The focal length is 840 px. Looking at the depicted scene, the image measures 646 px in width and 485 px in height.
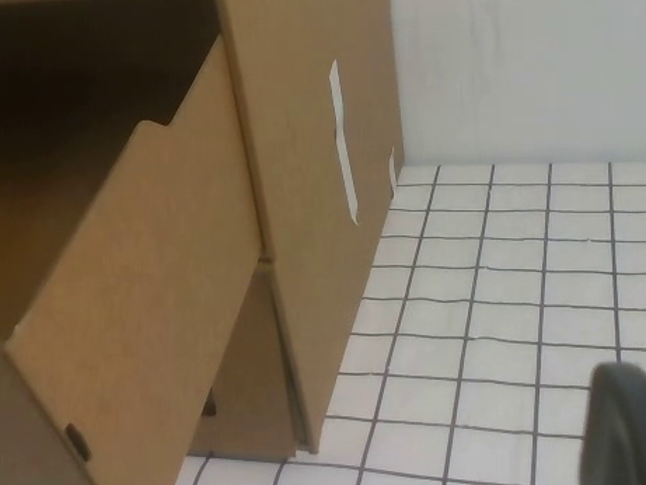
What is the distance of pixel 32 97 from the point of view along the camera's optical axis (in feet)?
1.777

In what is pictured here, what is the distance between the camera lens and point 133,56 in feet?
1.707

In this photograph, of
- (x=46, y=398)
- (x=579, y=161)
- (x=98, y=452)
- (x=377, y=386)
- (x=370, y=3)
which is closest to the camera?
(x=46, y=398)

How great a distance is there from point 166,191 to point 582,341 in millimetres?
335

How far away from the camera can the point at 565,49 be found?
676 millimetres

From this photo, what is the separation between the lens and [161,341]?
316 mm

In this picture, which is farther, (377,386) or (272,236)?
(377,386)

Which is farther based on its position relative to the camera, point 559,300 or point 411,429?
point 559,300

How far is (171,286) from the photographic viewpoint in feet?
1.058

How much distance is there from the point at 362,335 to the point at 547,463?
0.159 metres

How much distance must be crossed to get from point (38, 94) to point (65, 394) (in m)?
0.337

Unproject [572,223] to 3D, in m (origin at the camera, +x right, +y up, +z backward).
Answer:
(0.192, 0.015, -0.655)

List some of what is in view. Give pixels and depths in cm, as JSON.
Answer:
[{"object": "sleeve", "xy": [307, 126], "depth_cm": 46.6}]

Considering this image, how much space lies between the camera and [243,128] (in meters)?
0.381

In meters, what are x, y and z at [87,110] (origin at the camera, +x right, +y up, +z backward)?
(-0.145, 0.081, -0.524)

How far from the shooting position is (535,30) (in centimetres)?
67.2

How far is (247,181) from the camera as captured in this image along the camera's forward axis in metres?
0.392

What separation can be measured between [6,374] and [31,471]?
5.8 centimetres
